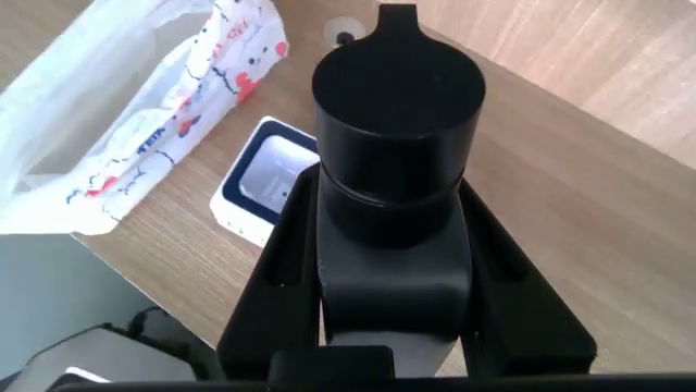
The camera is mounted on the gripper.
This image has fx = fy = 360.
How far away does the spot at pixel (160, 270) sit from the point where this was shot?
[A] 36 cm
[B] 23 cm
A
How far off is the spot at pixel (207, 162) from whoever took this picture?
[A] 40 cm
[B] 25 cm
A
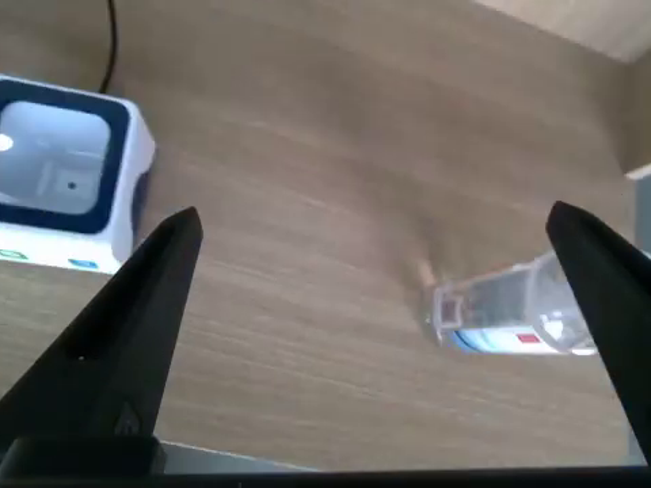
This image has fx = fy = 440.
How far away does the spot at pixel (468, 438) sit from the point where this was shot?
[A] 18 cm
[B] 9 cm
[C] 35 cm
C
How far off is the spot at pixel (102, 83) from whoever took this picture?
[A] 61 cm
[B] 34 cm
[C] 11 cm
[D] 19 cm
B
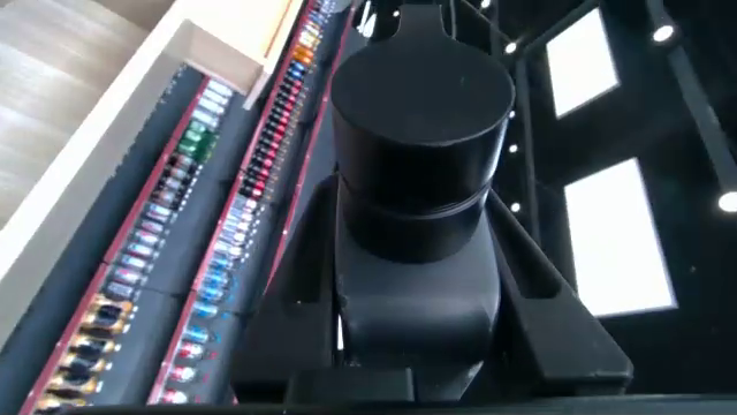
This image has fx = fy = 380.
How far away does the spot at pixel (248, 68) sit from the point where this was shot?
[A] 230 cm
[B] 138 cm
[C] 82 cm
C
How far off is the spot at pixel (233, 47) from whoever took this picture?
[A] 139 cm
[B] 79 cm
B
